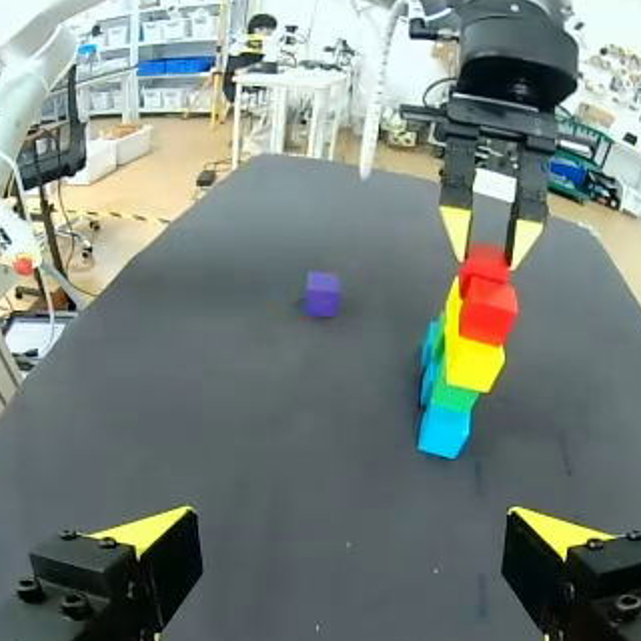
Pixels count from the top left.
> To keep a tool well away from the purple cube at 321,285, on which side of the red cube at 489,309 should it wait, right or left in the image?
right
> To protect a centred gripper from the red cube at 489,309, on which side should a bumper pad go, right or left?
right
